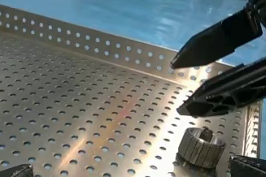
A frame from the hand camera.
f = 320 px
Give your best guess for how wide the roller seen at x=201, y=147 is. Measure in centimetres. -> Roughly 3.3 cm.
